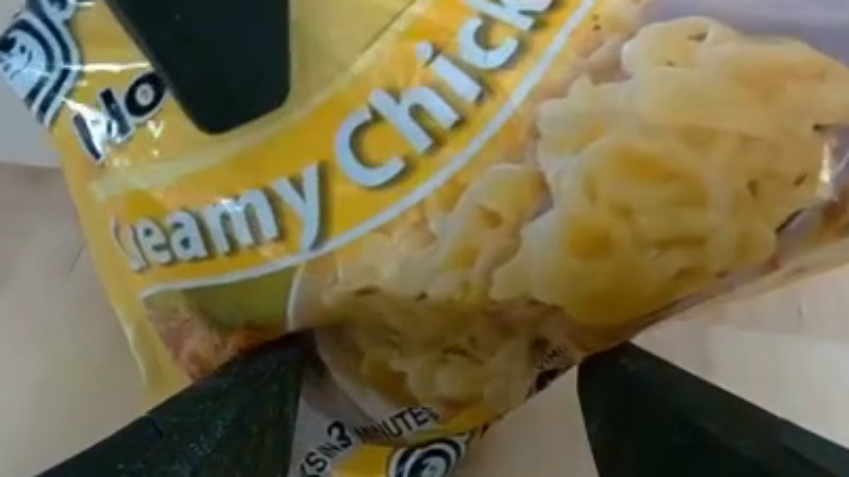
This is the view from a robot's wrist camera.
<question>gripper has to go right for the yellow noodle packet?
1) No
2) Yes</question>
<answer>2</answer>
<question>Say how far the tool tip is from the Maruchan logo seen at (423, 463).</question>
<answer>1.7 centimetres.</answer>
